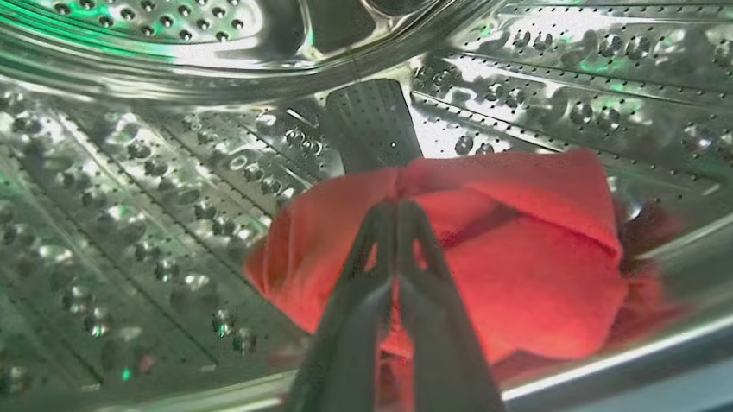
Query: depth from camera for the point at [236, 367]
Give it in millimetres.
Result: 181 mm
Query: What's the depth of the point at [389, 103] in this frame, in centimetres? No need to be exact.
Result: 35 cm
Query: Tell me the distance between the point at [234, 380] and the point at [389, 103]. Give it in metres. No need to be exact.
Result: 0.24 m
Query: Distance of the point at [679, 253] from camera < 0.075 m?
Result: Nope
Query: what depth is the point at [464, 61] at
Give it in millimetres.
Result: 349 mm
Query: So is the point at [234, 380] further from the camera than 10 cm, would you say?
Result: Yep
